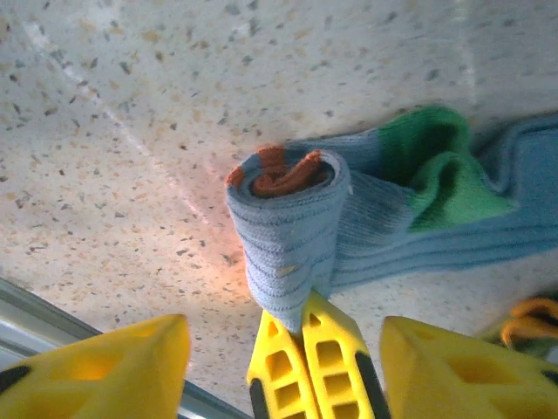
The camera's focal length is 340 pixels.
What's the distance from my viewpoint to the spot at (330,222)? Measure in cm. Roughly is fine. Maybe 12 centimetres.
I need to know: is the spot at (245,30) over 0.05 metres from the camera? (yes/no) Yes.
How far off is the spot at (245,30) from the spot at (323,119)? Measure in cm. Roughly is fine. Somewhere around 4 centimetres.
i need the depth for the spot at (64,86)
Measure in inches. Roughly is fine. The depth is 4 inches.
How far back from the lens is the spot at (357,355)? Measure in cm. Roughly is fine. About 14 centimetres.
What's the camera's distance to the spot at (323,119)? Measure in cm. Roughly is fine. The spot at (323,119) sits about 13 centimetres away.
